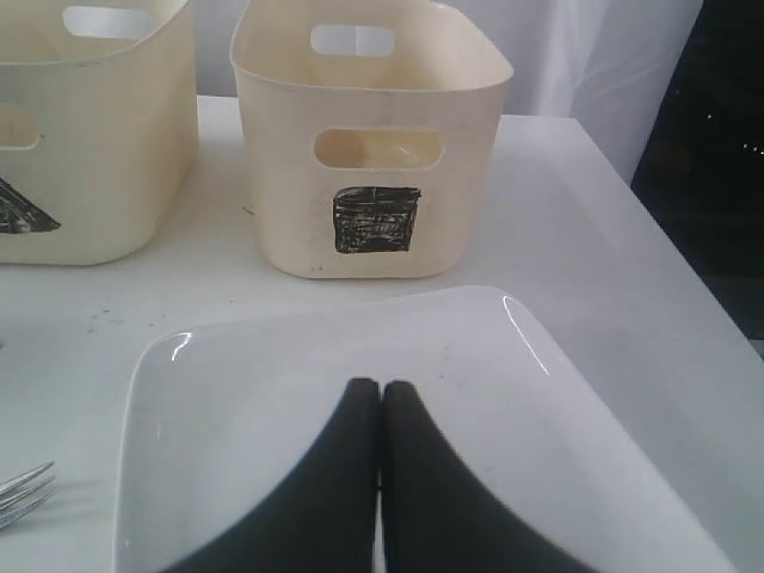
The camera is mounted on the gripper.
Prompt: What's the camera's distance to the white plate near (300, 407) (millimetres)?
Response: 335 millimetres

Prompt: How much left-right adjustment before the fingers are lined up with the triangle bin near (84, 133) (millimetres)?
Response: Left: 170 millimetres

Prompt: Do I correct left or right to get aligned with the white plate near (300, 407)?
Response: Left

Prompt: How far away along the pointing direction is the triangle bin near (84, 133) from the gripper fingertips (millimetres)?
Response: 253 millimetres

Prompt: The triangle bin near (84, 133): how far above or below the gripper axis, as the wrist camera sees it (millimetres)?
Response: Up: 20 millimetres

